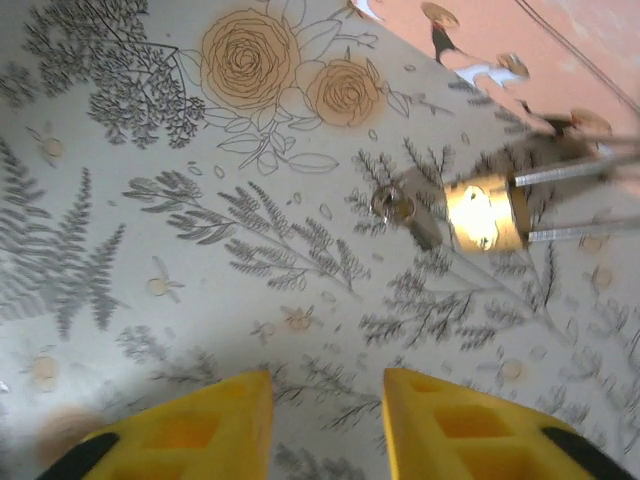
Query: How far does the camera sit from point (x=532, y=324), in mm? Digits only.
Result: 168
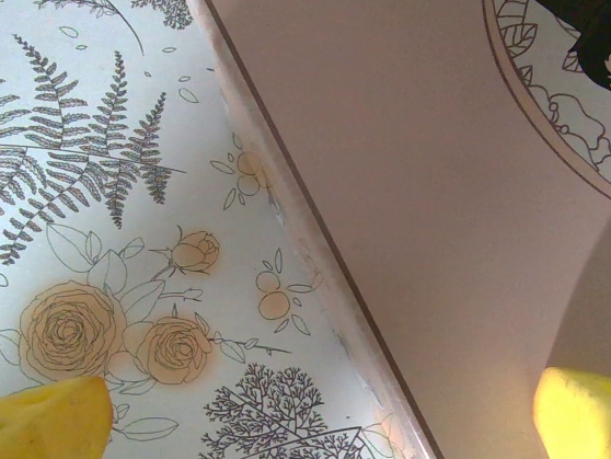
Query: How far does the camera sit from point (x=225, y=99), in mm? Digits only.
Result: 183
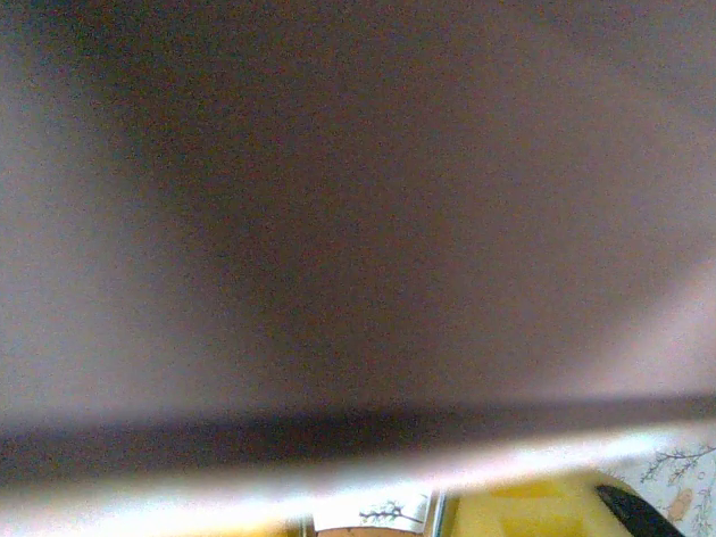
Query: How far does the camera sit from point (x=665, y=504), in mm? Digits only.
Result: 211
